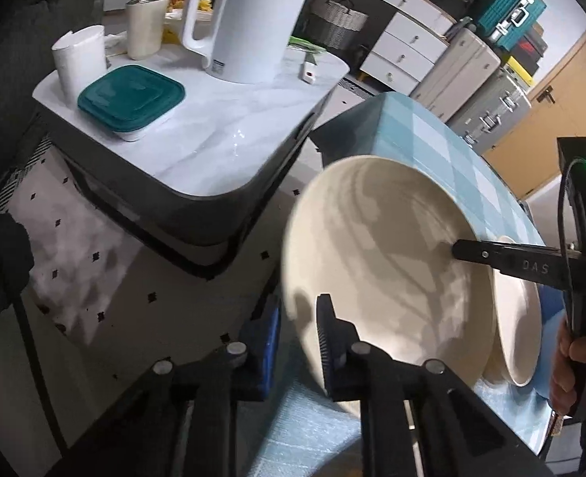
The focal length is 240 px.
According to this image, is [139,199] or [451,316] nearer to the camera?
[451,316]

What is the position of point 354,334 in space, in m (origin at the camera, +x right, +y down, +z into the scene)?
(0.023, 0.036, 0.084)

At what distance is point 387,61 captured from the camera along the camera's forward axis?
101.6 cm

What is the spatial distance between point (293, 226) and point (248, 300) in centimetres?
41.6

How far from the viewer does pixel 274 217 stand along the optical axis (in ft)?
2.039

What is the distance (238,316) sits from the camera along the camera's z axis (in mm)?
496

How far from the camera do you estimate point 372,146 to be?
21.8cm

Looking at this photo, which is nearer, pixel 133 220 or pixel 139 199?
pixel 139 199

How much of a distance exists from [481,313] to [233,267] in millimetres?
484

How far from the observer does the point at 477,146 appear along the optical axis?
3.746 ft

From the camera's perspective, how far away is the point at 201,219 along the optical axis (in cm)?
27.0

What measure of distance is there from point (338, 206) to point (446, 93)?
142.6 centimetres

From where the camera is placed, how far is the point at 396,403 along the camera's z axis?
0.157 ft

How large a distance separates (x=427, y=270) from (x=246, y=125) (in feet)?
0.860

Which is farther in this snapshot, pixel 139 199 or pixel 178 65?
pixel 178 65

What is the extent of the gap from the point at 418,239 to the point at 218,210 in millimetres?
203

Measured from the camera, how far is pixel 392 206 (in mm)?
182

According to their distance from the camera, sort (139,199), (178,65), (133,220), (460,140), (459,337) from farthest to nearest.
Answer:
(133,220) > (460,140) > (178,65) > (139,199) > (459,337)

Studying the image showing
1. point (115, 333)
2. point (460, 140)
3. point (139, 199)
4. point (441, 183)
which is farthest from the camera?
point (115, 333)

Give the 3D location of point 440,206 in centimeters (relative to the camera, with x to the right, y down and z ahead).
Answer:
(12.8, -2.8, 18.2)

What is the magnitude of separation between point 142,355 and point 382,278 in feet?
1.610

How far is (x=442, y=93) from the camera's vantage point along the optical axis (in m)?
1.011

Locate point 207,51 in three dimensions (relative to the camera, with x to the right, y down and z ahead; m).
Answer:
(-0.131, -0.282, 0.273)
